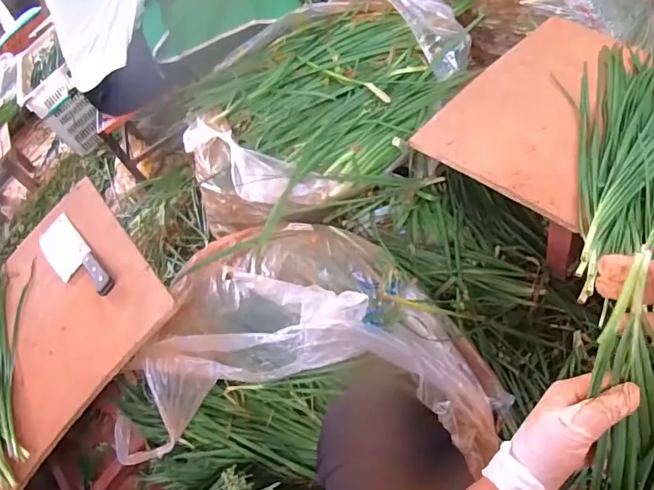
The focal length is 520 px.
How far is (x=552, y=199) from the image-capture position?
58.7 centimetres

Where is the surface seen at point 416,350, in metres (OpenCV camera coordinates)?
(0.112, 0.132, 0.635)

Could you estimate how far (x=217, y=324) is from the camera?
76.0 centimetres

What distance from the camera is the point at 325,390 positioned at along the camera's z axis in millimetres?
699

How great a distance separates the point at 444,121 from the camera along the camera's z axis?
0.71 metres

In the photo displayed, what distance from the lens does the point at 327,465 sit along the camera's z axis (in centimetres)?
51.3

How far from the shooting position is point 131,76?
1159 mm

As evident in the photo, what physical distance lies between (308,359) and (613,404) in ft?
1.43

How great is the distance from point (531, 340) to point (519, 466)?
490mm

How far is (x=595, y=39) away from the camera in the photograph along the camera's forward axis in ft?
2.40

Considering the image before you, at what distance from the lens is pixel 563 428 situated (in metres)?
0.29

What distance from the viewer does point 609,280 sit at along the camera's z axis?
11.99 inches

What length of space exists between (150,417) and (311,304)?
38.5 cm

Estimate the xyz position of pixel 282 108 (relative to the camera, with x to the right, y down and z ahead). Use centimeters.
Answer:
(-8.5, -24.1, 89.8)

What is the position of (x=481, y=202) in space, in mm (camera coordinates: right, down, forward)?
(277, -81, 914)
